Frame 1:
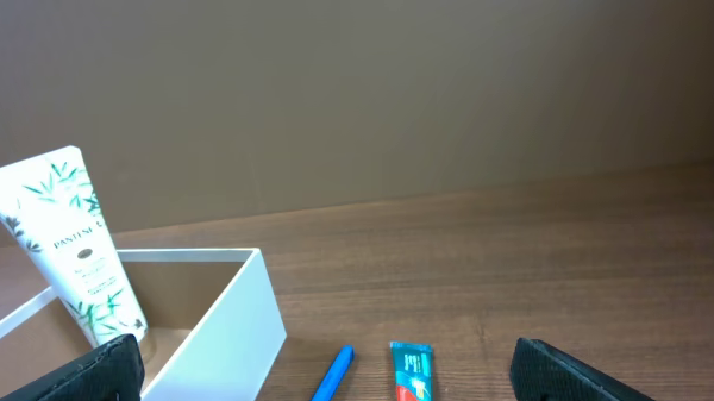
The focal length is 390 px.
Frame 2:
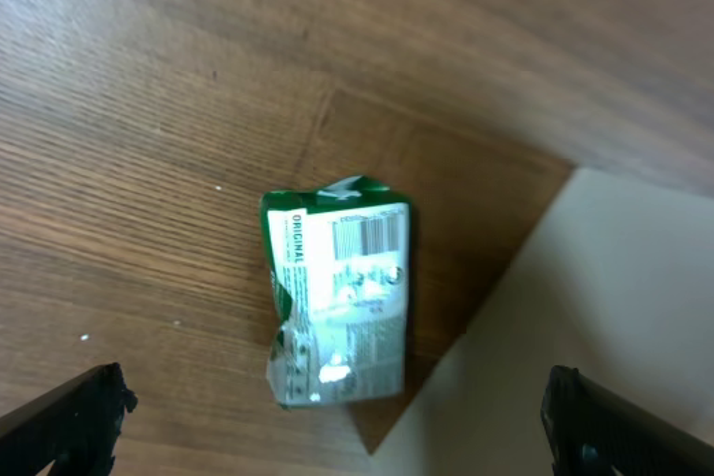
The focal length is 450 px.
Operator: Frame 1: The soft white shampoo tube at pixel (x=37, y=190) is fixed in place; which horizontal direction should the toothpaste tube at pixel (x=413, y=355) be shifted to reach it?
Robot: Left
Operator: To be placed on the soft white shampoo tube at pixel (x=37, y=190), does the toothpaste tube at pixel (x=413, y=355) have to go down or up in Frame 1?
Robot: Up
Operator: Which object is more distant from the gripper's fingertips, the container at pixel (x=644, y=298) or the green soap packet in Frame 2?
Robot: The container
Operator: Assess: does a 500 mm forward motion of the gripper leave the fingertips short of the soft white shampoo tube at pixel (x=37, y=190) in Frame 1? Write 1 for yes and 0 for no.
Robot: 0
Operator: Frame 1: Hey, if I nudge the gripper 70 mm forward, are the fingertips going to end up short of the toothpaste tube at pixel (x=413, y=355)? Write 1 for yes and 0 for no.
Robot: 1
